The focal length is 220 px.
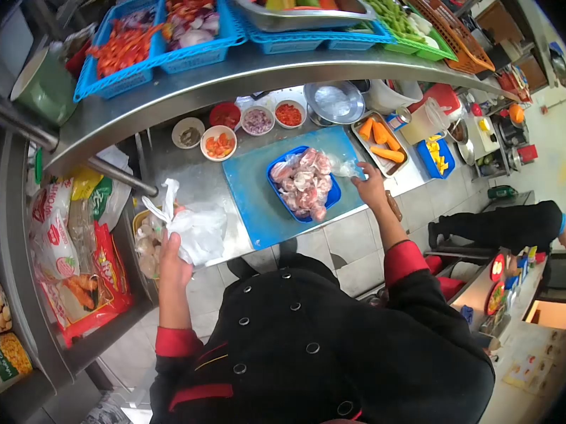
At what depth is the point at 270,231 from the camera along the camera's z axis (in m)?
0.661

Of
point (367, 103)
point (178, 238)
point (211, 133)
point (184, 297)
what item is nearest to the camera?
point (178, 238)

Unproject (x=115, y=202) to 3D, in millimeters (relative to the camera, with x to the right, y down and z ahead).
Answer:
(-433, -24, 441)

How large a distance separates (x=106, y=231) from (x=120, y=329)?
0.851ft

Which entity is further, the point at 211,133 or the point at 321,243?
the point at 321,243

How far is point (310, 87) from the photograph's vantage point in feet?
1.951

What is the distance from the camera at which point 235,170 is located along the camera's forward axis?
0.664 meters

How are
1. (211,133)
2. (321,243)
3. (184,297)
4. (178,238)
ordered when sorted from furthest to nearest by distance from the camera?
(321,243)
(211,133)
(184,297)
(178,238)

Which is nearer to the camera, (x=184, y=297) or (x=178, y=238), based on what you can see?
(x=178, y=238)

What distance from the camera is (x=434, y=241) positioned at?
5.926 feet

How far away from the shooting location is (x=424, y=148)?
30.15 inches

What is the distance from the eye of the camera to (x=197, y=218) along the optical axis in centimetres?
39.0

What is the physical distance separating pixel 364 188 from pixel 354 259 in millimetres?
1238

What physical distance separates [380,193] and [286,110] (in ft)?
1.385

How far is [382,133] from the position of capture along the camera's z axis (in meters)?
0.763

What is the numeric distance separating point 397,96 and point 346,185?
412 millimetres

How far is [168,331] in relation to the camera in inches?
13.63

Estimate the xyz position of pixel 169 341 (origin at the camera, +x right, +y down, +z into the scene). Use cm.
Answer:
(-22.6, 26.1, 33.8)

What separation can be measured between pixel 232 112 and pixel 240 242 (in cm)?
42.5

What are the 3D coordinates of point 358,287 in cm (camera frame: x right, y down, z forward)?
(61.6, 61.0, 162.1)

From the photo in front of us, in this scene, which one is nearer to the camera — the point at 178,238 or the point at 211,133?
the point at 178,238

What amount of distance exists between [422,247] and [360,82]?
1.779 metres

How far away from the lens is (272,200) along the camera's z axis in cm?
67.3
